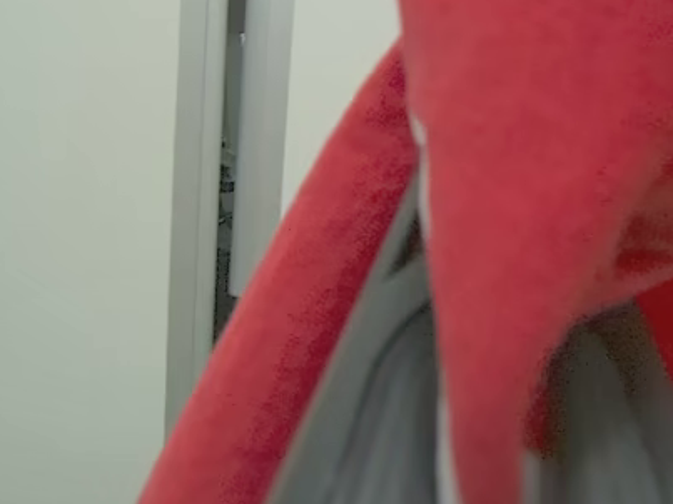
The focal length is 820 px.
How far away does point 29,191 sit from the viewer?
615mm

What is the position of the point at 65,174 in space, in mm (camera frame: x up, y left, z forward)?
(57, 186, 618)

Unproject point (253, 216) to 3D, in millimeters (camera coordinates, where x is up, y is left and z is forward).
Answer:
(29, 62, 660)

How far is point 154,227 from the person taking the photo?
25.26 inches

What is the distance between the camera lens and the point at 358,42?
0.634 meters

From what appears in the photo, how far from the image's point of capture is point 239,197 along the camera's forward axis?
65.4 cm

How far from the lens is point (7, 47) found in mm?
587

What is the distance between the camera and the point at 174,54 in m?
0.611

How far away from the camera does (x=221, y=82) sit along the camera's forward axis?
62.5 cm

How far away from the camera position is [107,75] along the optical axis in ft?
1.984

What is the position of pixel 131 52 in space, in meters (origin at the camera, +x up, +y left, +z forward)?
(0.142, 0.144, 0.604)

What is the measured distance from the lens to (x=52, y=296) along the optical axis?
25.16 inches
